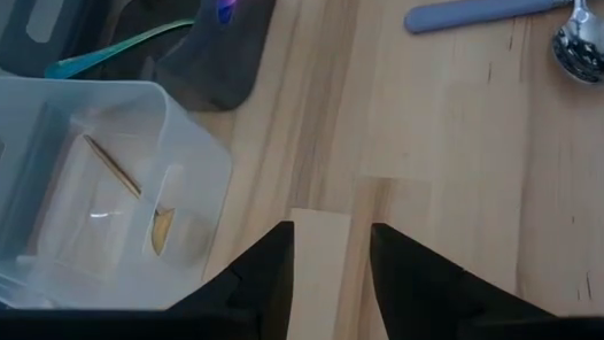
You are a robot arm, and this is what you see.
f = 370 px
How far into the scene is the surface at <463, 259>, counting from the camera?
Around 20.2 cm.
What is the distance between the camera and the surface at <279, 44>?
Depth: 29.3 cm.
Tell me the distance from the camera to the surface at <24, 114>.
Roughly 30.6 cm from the viewpoint.
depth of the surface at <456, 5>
About 24.3 cm.
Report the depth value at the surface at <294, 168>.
25.5 cm or so.
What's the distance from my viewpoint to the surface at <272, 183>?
25.7 cm.
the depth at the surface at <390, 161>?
The surface at <390, 161> sits about 23.3 cm away.
